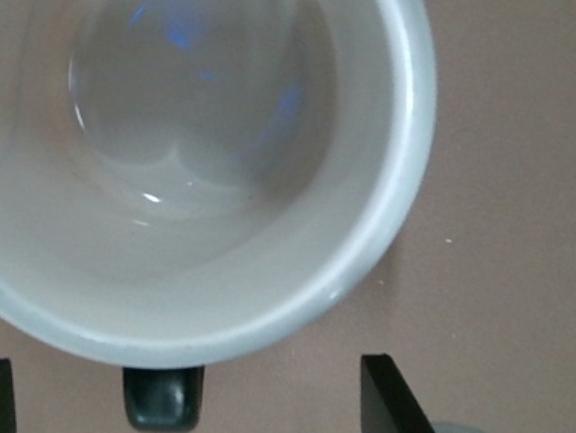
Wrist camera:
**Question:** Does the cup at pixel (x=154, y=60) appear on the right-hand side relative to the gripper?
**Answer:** no

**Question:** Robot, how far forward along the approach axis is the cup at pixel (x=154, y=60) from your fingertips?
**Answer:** 1.2 in

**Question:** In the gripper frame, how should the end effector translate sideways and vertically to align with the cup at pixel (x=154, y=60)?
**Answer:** left by 0.5 in, then up by 3.3 in

